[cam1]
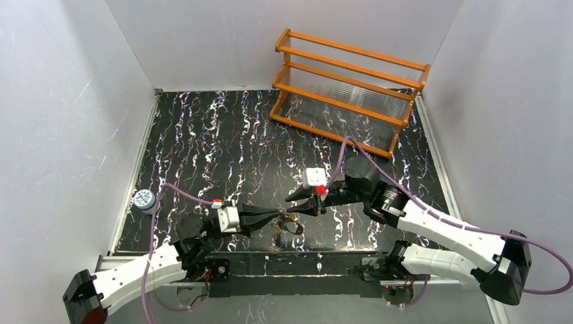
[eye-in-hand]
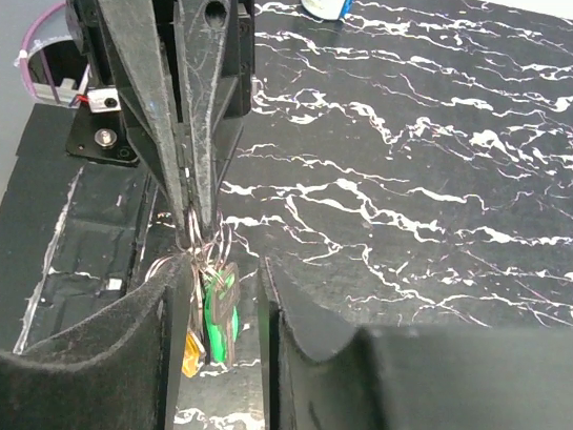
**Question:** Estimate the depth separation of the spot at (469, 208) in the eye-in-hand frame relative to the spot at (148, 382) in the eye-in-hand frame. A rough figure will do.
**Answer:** 40 centimeters

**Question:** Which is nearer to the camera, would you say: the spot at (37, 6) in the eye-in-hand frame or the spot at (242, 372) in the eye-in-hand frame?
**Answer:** the spot at (242, 372) in the eye-in-hand frame

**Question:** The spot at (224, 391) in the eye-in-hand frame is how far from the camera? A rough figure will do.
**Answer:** 35 centimeters

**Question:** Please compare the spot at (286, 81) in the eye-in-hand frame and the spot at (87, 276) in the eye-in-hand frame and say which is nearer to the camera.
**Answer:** the spot at (87, 276) in the eye-in-hand frame

